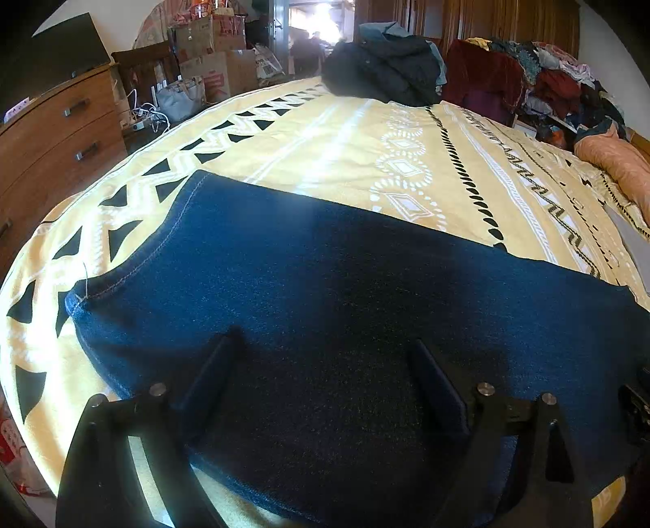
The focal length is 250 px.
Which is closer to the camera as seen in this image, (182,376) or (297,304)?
(182,376)

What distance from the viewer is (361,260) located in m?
0.14

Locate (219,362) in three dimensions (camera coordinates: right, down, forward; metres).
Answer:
(-0.042, 0.038, 0.091)

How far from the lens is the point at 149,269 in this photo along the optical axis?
0.13 metres

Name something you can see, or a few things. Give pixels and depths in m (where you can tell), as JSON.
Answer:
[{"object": "wooden dresser", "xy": [53, 134]}, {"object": "yellow patterned bedspread", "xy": [366, 154], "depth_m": 0.276}]

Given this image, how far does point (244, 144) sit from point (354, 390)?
0.983 feet

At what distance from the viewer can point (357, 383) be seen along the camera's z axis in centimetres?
9.9

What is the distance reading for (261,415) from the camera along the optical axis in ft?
0.29

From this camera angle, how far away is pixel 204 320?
0.374 feet

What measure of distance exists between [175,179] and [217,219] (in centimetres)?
11.5

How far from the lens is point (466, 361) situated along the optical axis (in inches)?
4.06

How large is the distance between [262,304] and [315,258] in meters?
0.04

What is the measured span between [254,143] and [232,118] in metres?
0.15

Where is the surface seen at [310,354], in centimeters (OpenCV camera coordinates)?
(-0.6, 3.8, 10.7)

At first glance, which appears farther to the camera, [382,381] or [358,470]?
[382,381]

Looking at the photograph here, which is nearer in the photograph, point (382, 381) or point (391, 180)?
point (382, 381)

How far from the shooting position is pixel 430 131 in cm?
41.2

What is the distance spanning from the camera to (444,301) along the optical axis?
0.13m
